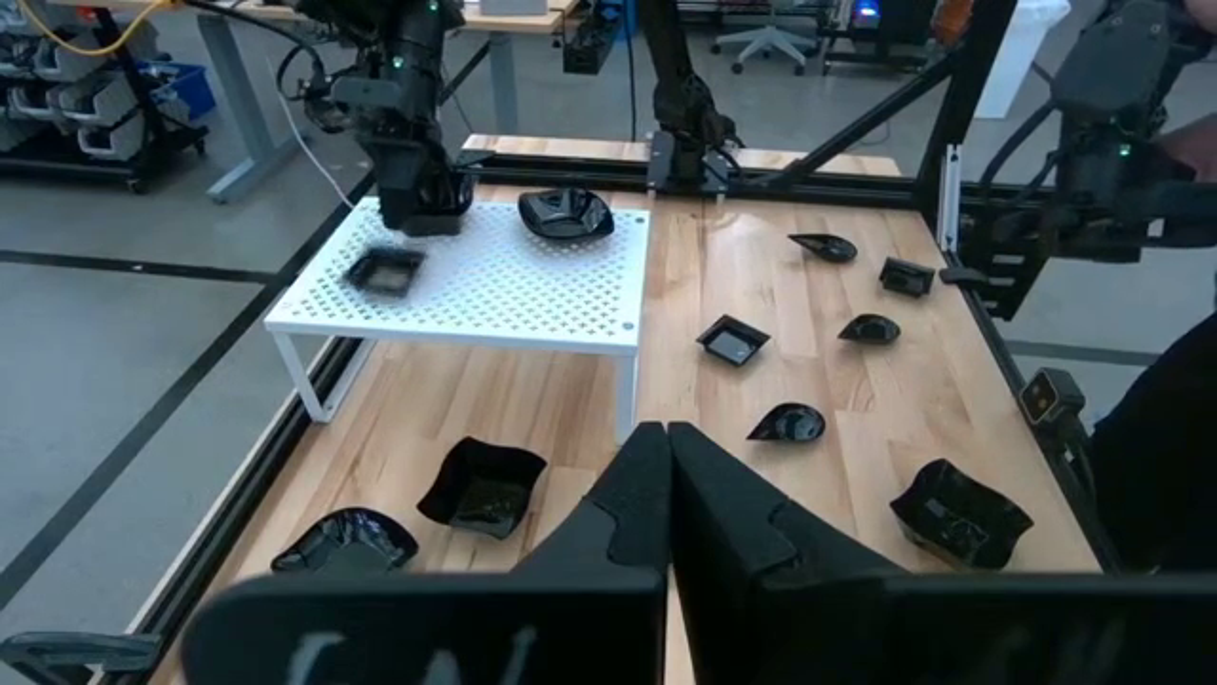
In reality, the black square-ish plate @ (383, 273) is 6 centimetres wide.
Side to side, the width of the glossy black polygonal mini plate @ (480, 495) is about 8 centimetres.
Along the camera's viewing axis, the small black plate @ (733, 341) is 70 centimetres out.
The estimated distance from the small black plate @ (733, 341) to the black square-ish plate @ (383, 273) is 38 centimetres.
